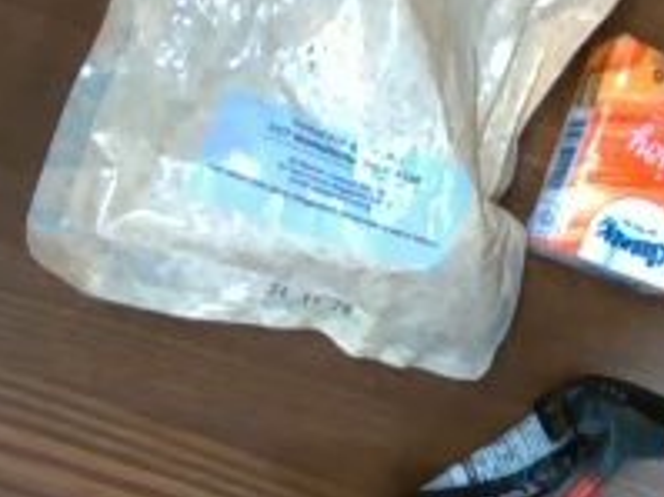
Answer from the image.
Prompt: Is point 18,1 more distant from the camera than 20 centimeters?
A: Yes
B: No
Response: A: Yes

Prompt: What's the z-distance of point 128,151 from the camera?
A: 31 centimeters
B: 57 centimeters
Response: A: 31 centimeters

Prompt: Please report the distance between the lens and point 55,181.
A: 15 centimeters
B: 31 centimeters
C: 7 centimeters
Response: B: 31 centimeters

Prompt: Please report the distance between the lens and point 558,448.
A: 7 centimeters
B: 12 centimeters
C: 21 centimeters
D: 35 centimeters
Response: D: 35 centimeters

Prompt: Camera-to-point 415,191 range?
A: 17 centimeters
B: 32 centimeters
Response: B: 32 centimeters

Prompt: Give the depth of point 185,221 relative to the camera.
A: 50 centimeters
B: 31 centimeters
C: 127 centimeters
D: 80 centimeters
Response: B: 31 centimeters

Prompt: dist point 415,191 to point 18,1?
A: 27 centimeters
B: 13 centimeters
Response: B: 13 centimeters

